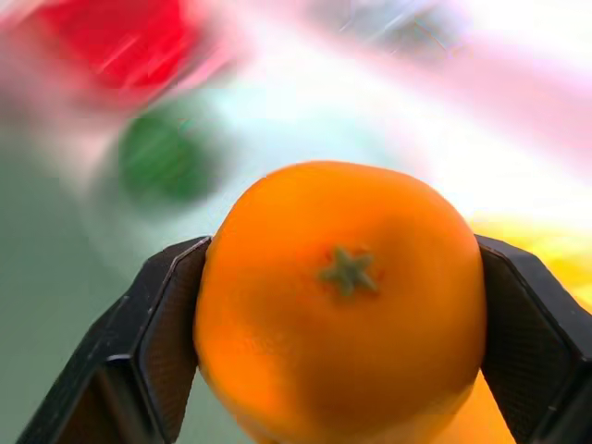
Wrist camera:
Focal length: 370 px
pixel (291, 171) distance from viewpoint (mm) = 90
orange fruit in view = yes
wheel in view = no
